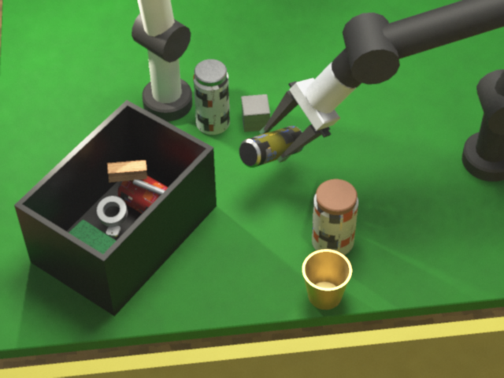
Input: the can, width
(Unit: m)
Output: 0.05 m.
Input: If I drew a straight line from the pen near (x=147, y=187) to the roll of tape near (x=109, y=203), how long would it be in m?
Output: 0.08 m.
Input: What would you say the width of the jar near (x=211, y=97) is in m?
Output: 0.07 m.
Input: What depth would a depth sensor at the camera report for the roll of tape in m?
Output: 2.00 m.
